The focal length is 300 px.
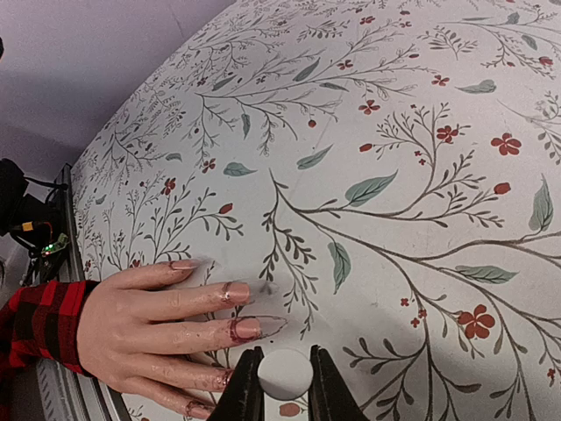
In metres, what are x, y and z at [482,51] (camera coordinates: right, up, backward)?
(0.148, 0.116, -0.165)

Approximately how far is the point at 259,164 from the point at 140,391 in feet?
0.56

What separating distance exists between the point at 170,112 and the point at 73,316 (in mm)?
259

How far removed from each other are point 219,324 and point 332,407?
8.1 centimetres

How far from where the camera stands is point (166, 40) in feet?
1.75

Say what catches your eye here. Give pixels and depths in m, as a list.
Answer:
- worktop (421, 175): 0.146 m
- white cap (285, 373): 0.076 m
- nails (248, 328): 0.124 m

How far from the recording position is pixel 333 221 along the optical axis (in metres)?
0.16

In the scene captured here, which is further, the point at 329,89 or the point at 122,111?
the point at 122,111

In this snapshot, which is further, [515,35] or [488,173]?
[515,35]

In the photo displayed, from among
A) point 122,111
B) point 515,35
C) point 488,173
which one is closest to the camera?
point 488,173

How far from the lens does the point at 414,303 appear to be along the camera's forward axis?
118 mm

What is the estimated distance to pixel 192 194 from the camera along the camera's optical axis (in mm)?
229

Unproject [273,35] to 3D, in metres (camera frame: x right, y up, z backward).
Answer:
(-0.010, 0.209, -0.321)

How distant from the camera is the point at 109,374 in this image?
5.81 inches

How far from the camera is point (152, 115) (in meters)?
0.36

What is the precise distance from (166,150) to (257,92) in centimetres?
11.0

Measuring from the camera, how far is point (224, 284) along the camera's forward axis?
143mm

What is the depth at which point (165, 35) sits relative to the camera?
1.720 ft
